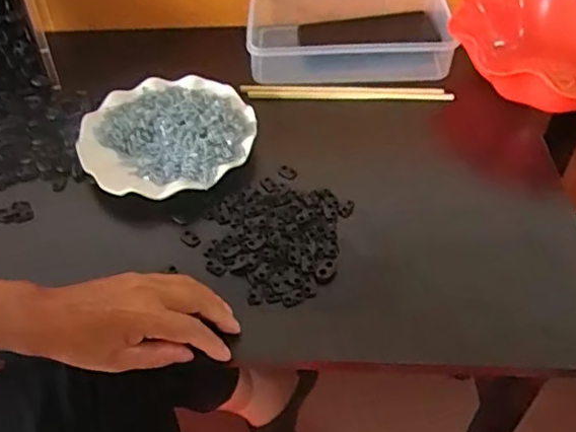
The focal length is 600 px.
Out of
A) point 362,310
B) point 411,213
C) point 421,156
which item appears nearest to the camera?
point 362,310

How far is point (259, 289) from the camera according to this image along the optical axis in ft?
1.704

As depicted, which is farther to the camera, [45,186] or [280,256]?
[45,186]

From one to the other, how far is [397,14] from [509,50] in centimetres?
14.7

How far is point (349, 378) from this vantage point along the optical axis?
1182 mm

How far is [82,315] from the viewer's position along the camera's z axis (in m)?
0.428

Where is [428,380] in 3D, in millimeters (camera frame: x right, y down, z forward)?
(250, 298, 1135)

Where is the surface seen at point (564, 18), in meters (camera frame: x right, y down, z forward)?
(0.322, -0.233, 0.753)

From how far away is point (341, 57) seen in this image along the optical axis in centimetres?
72.8

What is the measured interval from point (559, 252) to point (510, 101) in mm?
219

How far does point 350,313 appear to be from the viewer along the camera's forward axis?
510 millimetres

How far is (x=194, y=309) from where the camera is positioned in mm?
461

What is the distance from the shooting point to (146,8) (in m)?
0.807

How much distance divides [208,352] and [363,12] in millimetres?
522

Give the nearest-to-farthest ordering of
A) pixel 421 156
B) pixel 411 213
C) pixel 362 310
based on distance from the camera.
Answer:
pixel 362 310
pixel 411 213
pixel 421 156

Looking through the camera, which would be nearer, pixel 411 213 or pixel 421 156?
pixel 411 213

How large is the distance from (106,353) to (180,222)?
0.178m

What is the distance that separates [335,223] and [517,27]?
1.224 ft

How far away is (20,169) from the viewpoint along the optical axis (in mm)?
614

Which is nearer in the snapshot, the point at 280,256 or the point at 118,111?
the point at 280,256

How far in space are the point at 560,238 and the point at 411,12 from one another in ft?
1.241

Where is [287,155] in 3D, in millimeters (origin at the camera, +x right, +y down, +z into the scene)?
(-1, -63, 635)

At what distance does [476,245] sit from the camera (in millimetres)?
562
